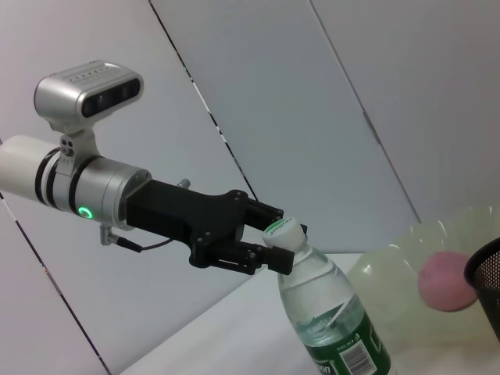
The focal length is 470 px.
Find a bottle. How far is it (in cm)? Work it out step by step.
Location: (332, 320)
Edge pixels: (290, 320), (352, 286)
Apparent size = sqrt((352 - 290)^2 + (320 - 286)^2) = 71 px
True size: about 5.9 cm
Depth = focal length * true size / apparent size = 470 * 5.9 / 71 = 39.1 cm
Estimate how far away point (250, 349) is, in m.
0.639
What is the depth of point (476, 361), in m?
0.397
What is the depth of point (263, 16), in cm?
67.4
